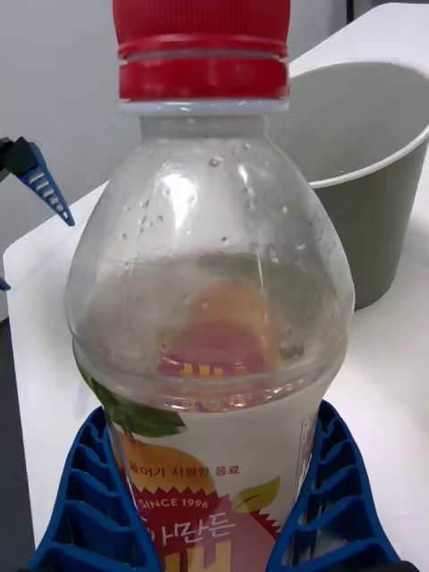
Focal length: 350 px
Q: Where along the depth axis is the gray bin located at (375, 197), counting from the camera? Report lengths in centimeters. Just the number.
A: 28.0
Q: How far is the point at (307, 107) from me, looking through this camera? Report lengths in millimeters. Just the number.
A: 409
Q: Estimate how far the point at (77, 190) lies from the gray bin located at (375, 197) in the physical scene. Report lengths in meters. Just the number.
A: 1.307
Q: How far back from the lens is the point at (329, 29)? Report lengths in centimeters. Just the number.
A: 153.4
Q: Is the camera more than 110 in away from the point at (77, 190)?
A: No
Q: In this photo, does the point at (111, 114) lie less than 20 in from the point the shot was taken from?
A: No
